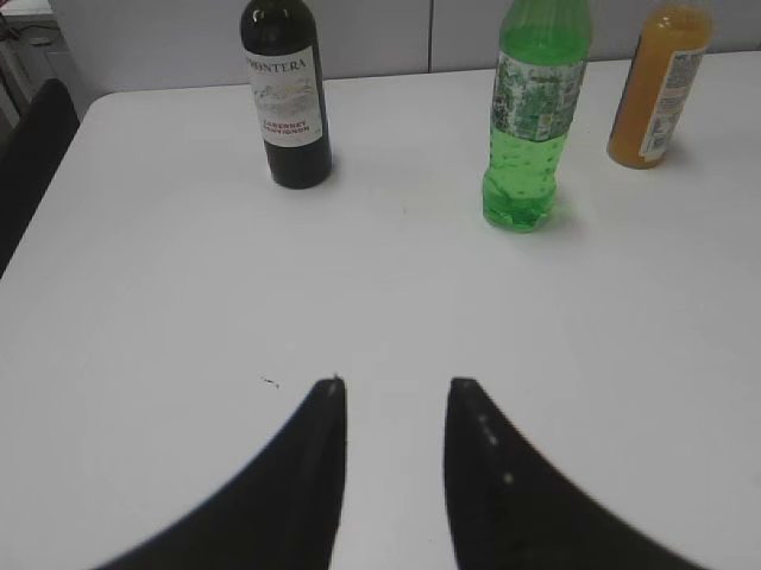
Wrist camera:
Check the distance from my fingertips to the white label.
Approx. 16.3 inches.
